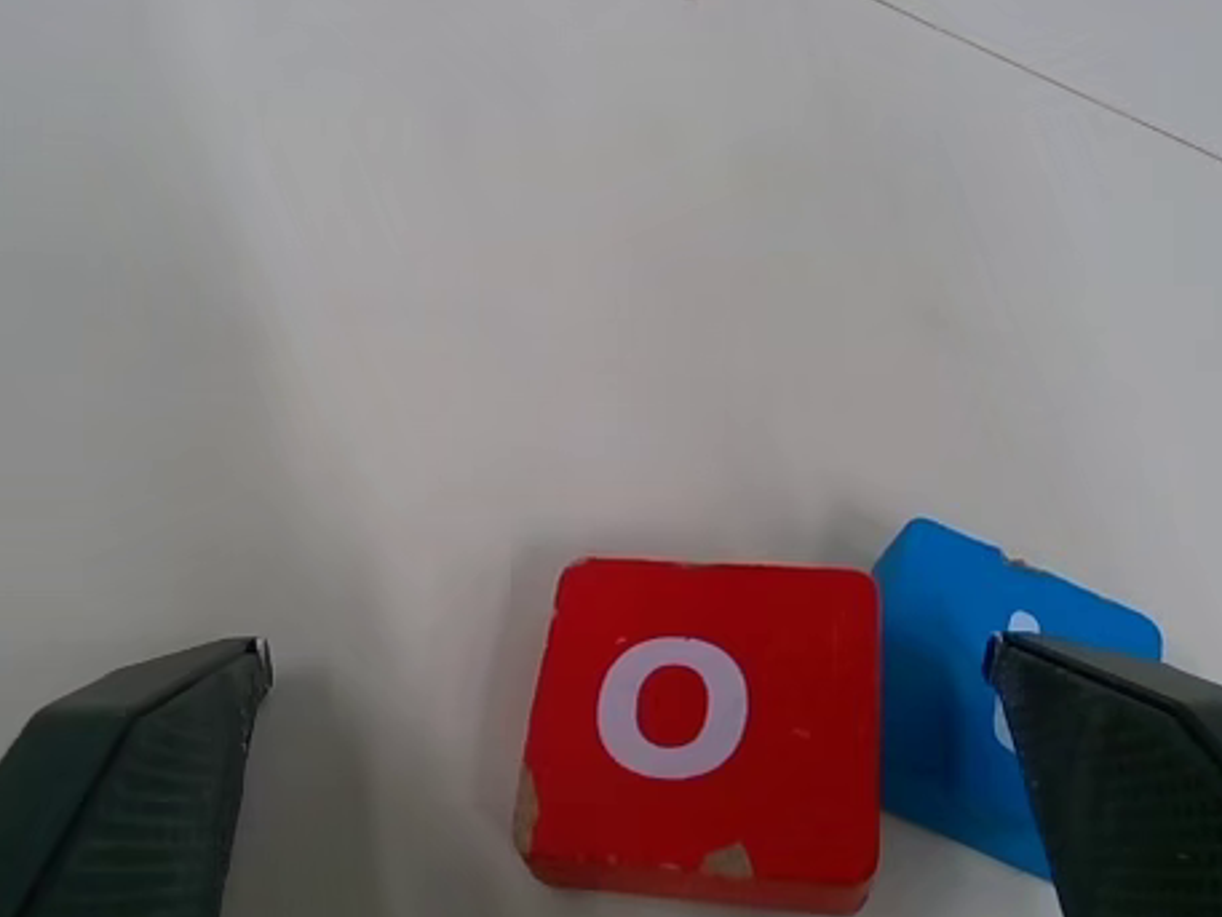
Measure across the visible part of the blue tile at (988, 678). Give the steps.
Real span ≈ 3.0 cm
Edge pixels: (920, 827), (1038, 570)
Apparent span = √((1038 − 920)² + (827 − 570)²) = 283 px
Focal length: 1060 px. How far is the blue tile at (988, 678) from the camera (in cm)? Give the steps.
Depth = focal length × real span ÷ apparent span = 1060 × 3.0 ÷ 283 = 11.2 cm
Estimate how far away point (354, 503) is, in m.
0.117
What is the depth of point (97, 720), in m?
0.074
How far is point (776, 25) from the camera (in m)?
0.161
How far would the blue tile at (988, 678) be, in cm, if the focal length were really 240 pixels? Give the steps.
Depth = focal length × real span ÷ apparent span = 240 × 3.0 ÷ 283 = 2.5 cm
